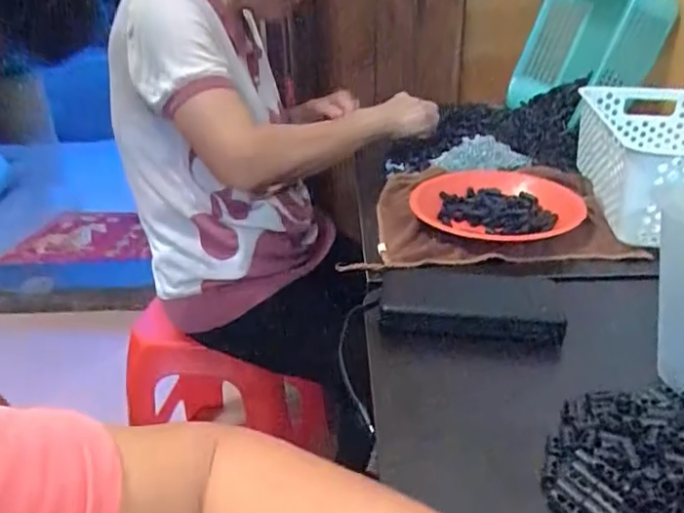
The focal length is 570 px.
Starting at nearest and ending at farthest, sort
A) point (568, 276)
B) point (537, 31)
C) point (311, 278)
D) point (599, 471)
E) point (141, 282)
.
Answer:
point (599, 471)
point (568, 276)
point (311, 278)
point (537, 31)
point (141, 282)

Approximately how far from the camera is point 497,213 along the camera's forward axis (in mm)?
685

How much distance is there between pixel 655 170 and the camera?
58.8cm

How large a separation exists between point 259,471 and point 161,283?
756mm

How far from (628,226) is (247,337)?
591mm

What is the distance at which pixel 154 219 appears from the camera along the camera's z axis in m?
0.909

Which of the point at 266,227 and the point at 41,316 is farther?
the point at 41,316

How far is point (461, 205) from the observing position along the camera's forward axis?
0.721 m

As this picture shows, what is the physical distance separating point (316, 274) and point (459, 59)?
48.03 inches

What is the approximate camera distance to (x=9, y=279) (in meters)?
2.161

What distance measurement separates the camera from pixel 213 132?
0.833 m

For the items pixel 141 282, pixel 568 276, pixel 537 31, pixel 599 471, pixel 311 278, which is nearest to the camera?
pixel 599 471

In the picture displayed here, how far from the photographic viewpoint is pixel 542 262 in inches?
24.12

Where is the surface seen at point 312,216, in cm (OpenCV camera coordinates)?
(-5.3, -7.3, 103.3)

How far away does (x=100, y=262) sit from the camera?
214.2cm

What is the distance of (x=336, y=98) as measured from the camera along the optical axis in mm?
1008

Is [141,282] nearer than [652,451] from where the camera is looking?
No

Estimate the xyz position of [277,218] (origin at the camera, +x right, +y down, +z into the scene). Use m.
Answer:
(-0.108, -0.063, 0.959)

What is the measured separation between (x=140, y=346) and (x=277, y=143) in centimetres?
43.9

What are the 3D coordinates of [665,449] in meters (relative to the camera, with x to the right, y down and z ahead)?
(0.200, 0.119, 0.355)

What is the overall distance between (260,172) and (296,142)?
5.07 inches

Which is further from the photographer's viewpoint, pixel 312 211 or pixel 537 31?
pixel 537 31

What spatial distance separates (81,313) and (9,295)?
12.21 inches
